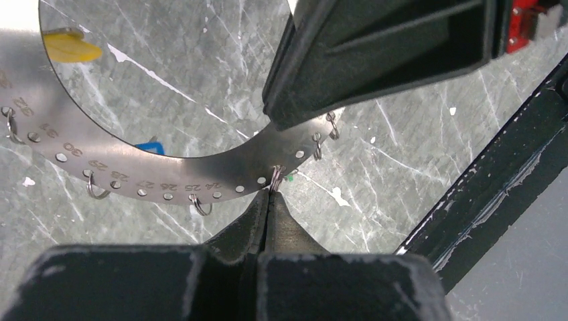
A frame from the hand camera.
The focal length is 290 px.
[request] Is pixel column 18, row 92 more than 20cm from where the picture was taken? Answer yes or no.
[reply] no
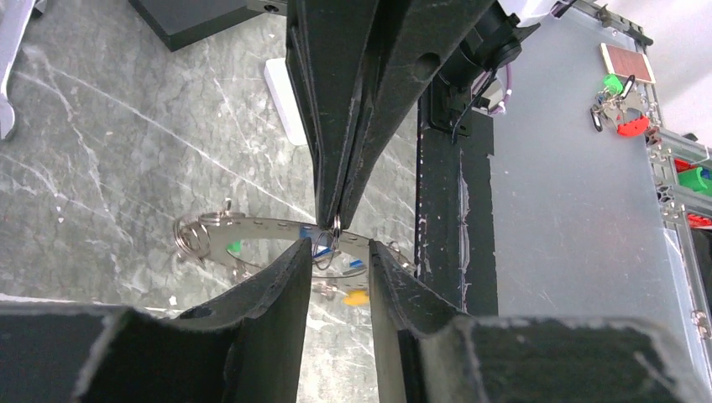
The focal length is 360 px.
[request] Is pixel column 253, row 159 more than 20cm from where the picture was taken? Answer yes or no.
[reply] yes
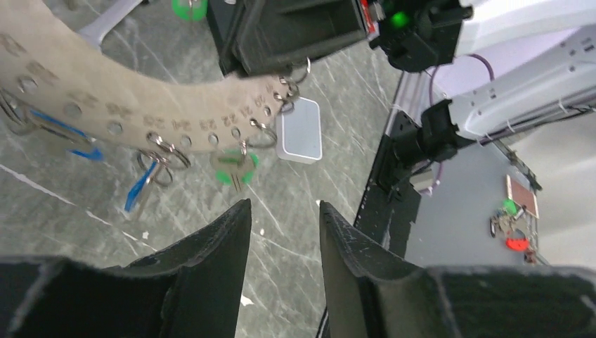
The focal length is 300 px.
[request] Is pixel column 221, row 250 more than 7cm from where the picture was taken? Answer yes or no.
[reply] yes
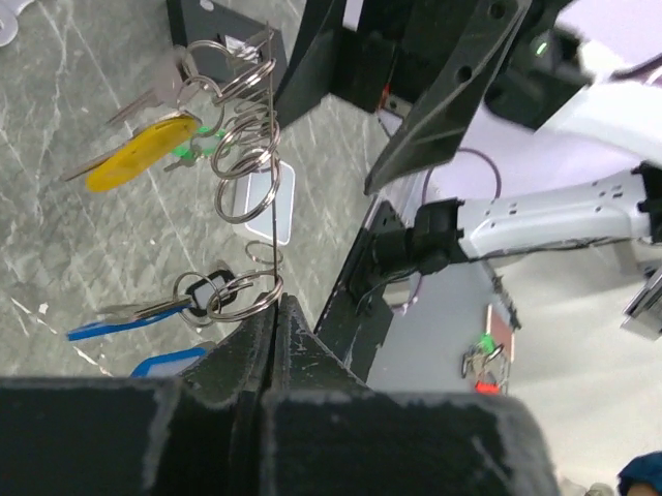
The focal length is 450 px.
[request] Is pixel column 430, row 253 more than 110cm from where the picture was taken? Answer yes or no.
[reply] no
